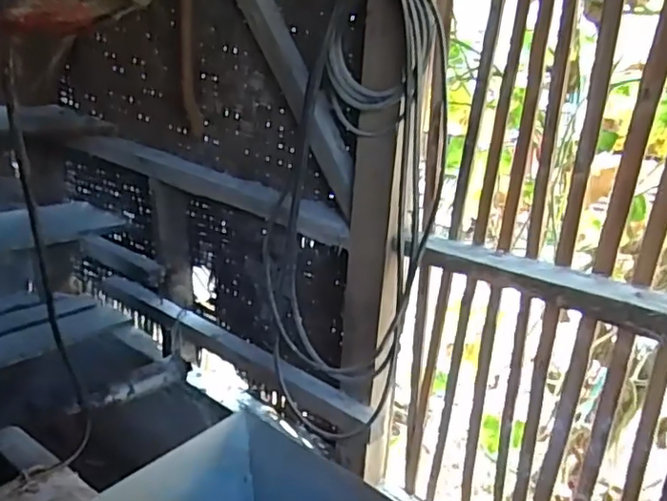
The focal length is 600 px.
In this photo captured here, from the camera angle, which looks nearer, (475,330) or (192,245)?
(475,330)

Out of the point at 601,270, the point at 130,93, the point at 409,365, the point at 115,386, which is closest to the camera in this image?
the point at 601,270

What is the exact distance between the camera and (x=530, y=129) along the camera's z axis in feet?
3.173

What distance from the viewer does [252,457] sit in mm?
537

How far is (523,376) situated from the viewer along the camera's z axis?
1086 mm

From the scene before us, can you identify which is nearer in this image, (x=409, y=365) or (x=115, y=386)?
(x=409, y=365)

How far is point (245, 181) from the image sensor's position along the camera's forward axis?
4.371 ft

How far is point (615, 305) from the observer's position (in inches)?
34.54

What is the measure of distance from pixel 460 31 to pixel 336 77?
0.640 meters

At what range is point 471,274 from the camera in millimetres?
1084

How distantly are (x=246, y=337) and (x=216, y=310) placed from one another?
12.9 cm

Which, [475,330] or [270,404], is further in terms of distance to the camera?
[270,404]

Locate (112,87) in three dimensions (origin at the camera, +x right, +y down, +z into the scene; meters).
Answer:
(-0.572, -0.422, 1.559)

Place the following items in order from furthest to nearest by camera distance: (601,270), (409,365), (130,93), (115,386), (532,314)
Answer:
(130,93)
(115,386)
(409,365)
(532,314)
(601,270)

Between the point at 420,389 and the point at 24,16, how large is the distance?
0.961 meters

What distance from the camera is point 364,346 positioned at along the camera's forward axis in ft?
3.902

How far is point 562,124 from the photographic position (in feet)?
3.082

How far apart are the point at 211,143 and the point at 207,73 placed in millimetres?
157

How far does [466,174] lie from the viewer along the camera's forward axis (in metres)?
1.049

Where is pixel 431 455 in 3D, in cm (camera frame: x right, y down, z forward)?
(21.1, 43.9, 127.0)

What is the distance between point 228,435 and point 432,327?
721 mm

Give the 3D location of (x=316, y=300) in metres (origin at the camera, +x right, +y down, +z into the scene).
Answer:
(-0.038, 0.111, 1.336)

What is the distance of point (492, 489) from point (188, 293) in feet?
2.971
